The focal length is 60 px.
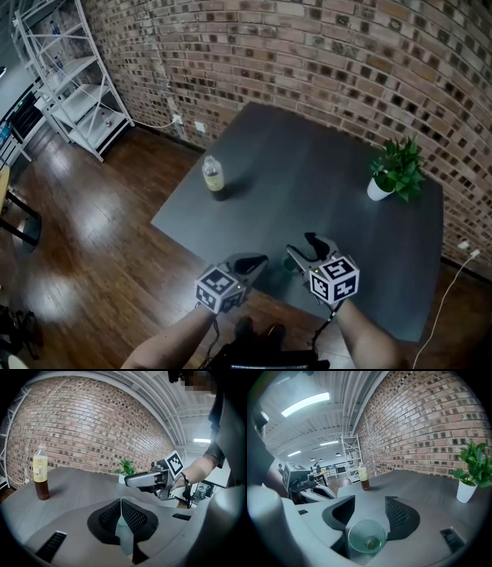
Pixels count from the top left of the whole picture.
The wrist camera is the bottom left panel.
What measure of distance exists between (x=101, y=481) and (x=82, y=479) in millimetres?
171

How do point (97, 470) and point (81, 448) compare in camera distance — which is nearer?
point (81, 448)

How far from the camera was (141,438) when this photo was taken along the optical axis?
973mm

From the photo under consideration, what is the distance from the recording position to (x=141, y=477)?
0.435 ft

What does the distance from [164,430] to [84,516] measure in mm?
2322

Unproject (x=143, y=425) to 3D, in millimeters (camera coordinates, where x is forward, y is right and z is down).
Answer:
(941, 440, -862)

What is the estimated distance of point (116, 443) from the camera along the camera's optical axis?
78.3cm

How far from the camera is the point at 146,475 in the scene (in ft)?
0.437

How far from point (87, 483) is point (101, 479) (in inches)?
7.14

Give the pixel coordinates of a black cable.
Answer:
(186,490)

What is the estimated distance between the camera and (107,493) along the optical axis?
36.2 cm

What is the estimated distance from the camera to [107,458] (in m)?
0.770

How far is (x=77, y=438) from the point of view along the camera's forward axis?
538 mm

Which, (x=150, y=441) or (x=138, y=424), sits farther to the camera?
(x=150, y=441)

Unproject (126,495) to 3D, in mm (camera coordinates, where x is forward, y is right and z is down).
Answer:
(403, 35, 195)

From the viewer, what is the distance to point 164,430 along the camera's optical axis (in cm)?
135.6

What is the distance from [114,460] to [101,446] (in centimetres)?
26.4

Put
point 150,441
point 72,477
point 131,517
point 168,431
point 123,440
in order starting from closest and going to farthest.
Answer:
point 131,517
point 72,477
point 123,440
point 150,441
point 168,431
